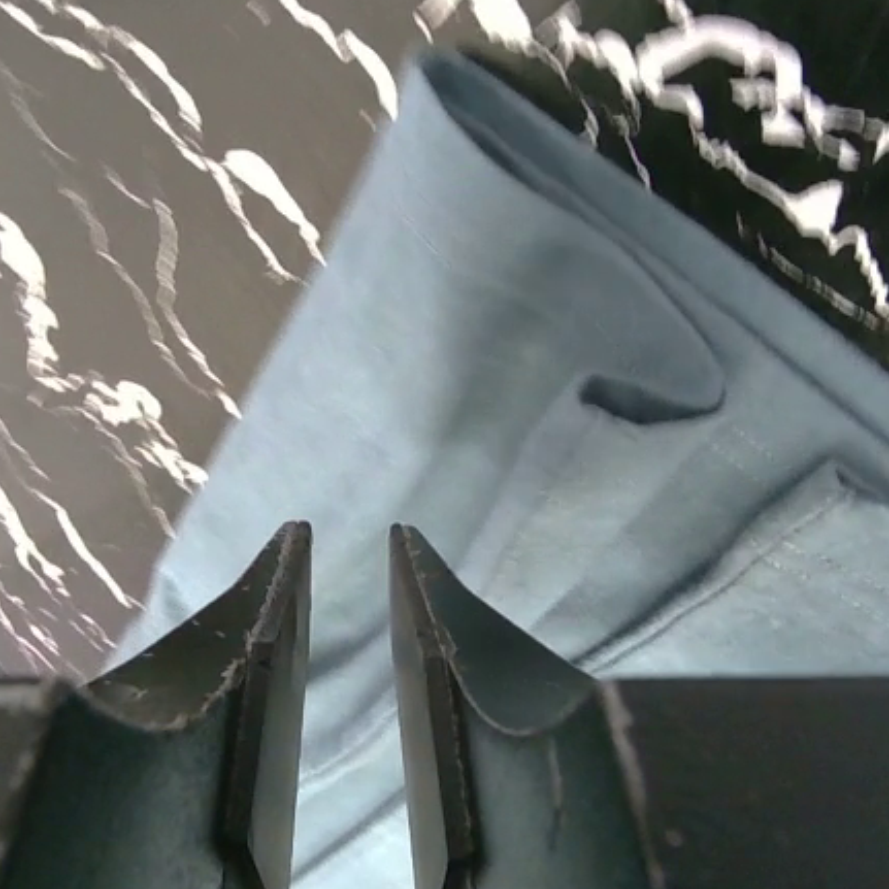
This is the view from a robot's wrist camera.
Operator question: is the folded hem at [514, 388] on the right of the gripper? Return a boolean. True
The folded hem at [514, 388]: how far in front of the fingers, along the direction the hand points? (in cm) 4.7 cm or so.
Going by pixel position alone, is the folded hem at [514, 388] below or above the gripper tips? In the 2D image, the folded hem at [514, 388] is above the gripper tips.
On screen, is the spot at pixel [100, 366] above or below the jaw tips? The spot at pixel [100, 366] appears above the jaw tips in the image.
